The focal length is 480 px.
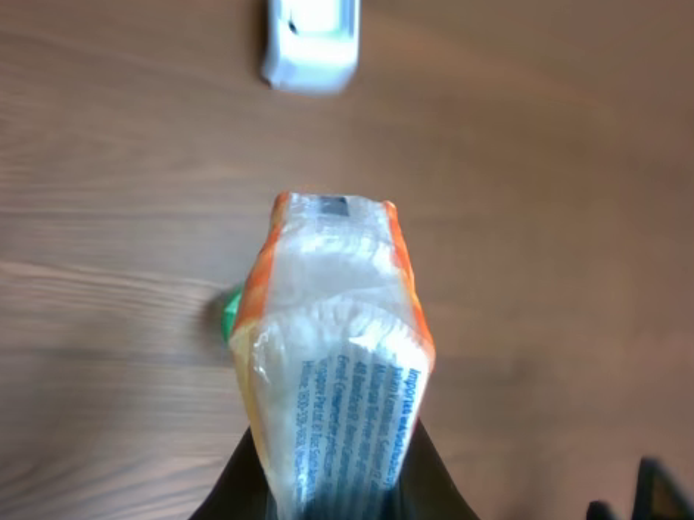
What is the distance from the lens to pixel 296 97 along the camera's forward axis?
1.773 ft

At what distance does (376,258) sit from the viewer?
7.8cm

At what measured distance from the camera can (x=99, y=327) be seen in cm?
41.5

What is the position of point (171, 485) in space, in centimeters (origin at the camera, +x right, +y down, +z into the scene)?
(-15.9, 20.4, 42.1)

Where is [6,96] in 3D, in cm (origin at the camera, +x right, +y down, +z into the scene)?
(-30.8, -14.8, 41.2)

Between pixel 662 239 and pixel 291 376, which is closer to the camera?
pixel 291 376

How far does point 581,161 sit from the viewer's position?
2.401 feet

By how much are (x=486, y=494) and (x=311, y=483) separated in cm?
58.1

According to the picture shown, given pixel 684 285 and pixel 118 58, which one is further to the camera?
pixel 684 285

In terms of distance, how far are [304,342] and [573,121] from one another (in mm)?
792

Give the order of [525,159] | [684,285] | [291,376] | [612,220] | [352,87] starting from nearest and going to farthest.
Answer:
[291,376]
[352,87]
[525,159]
[612,220]
[684,285]

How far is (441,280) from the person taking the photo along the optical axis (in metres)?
0.59

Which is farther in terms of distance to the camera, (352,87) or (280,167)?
(352,87)

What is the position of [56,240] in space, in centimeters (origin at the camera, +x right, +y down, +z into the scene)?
(-25.9, -1.7, 41.1)

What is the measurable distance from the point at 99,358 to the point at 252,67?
34.1cm

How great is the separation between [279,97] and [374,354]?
1.679 feet

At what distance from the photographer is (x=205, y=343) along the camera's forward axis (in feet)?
1.49

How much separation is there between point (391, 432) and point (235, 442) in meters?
0.43

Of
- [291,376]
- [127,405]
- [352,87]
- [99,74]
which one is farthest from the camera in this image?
[352,87]

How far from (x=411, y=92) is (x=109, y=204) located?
0.39m

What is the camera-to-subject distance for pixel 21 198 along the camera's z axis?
40.4cm

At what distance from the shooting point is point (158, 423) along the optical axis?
424mm

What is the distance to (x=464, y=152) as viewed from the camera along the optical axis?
2.084 ft
